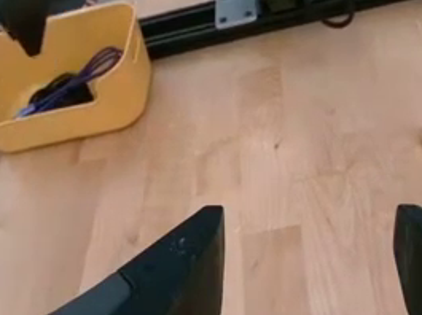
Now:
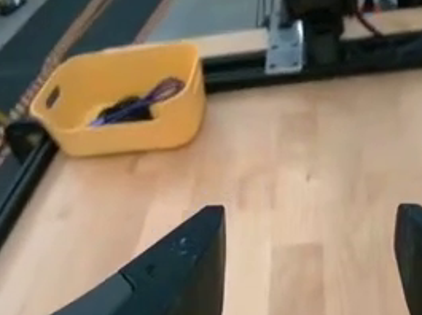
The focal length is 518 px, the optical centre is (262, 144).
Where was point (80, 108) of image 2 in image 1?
[6, 96]
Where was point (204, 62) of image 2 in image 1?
[143, 24]
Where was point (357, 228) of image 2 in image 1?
[338, 202]
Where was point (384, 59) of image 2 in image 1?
out of view
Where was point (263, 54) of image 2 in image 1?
[211, 7]
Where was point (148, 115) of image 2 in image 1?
[87, 94]
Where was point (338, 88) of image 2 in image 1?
[301, 36]
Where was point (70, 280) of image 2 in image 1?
[14, 303]
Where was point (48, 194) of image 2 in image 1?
out of view
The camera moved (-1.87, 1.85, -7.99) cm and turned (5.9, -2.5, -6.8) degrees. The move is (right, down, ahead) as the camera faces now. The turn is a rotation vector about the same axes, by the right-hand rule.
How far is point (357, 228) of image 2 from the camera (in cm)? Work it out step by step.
Match in image 1: (338, 202)
Lens distortion: small
With the camera's turn undone = (338, 202) rotated by (-5.9, 2.5, 6.8) degrees = (352, 268)
Disparity in y = 268 − 228 = 40 px
Pixels from centre = 268 − 144 = 124 px
Depth = (focal length × move down − pixels from centre × move ahead) ÷ disparity = (518 × 1.85 − 124 × (-7.99)) ÷ 40 = (958.3 − (-990.76)) ÷ 40 = 1949.06 ÷ 40 = 48.7 cm
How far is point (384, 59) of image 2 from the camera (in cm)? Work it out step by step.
Match in image 1: out of view, so can't triangulate
Depth by eye ≈ 68.3 cm
